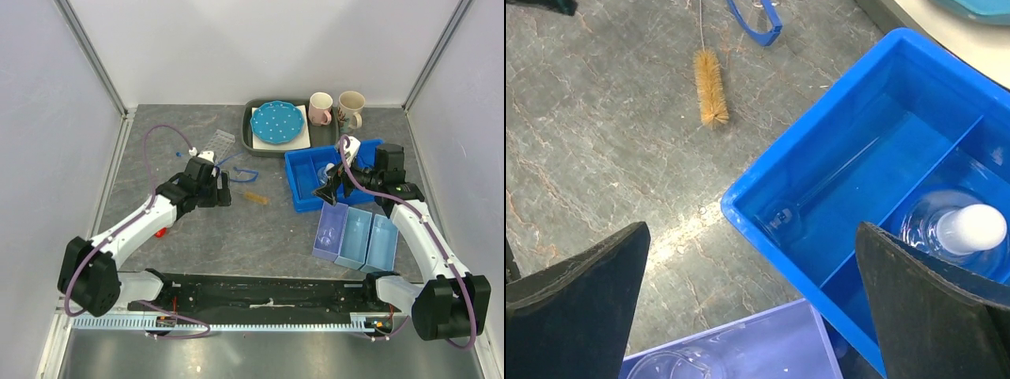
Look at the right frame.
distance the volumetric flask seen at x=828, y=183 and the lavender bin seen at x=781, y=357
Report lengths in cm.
I'd say 15.2 cm.

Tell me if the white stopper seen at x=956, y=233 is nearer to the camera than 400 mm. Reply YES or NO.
YES

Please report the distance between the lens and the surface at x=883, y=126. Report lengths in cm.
It's roughly 34.0 cm from the lens.

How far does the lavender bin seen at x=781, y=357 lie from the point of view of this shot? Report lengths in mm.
301 mm, roughly.

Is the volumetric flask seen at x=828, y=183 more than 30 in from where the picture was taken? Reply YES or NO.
NO

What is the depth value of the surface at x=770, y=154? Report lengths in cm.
Roughly 26.6 cm.

